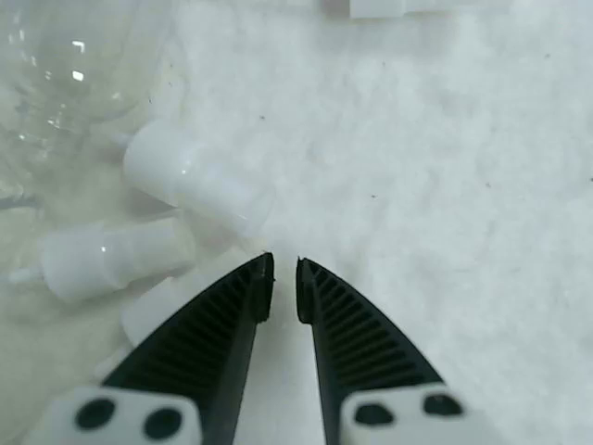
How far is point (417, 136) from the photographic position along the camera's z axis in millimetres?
144

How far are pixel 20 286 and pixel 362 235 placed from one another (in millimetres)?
122

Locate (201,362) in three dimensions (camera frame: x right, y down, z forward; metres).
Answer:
(-0.019, 0.031, 0.090)

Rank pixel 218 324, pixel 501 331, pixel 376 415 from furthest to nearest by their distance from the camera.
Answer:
pixel 501 331, pixel 218 324, pixel 376 415

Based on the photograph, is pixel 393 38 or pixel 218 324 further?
pixel 393 38

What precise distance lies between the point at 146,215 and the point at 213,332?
0.066m

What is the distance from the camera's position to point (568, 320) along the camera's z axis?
13.7 centimetres

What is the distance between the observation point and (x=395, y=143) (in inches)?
5.70

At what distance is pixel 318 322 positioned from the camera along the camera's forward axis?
0.347 ft

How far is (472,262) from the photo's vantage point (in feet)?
0.460

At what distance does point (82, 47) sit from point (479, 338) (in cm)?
17.1

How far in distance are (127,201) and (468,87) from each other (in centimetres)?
12.5

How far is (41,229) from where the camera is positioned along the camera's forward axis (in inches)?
5.97

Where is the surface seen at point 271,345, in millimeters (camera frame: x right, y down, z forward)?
(-7, 44, 144)

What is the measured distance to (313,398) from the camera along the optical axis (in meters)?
0.144

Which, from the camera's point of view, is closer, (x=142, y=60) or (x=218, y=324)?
(x=218, y=324)

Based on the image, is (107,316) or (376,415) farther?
(107,316)

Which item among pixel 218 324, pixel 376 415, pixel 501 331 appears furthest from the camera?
pixel 501 331

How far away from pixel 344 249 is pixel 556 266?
6.9cm

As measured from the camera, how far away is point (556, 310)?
138 millimetres

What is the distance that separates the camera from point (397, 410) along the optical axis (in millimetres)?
75

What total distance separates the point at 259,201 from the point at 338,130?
0.122ft

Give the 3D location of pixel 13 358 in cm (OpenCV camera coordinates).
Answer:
(-9.8, 5.0, 14.8)
